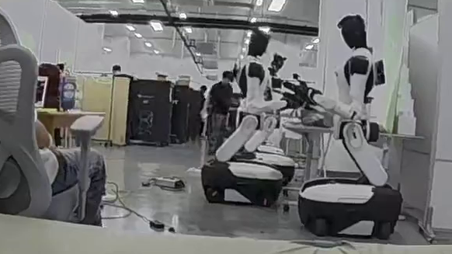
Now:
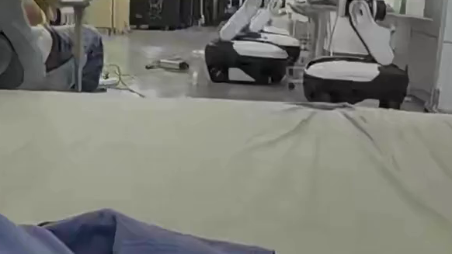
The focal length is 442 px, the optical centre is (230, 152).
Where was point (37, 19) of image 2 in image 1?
[45, 143]
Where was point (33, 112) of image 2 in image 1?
[43, 248]
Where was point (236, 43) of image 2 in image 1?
[232, 164]
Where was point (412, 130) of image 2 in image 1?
out of view
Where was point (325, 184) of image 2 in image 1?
out of view
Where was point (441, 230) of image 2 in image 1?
out of view
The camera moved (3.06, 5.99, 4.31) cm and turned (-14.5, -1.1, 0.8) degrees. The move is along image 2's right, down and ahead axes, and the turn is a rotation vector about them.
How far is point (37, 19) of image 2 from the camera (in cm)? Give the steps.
Match in image 1: (45, 143)
Lens distortion: too large to triangulate
Depth by eye ≈ 130.0 cm
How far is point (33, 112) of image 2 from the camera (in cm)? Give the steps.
Match in image 1: (43, 248)
Lens distortion: too large to triangulate
Depth by eye ≈ 85.1 cm
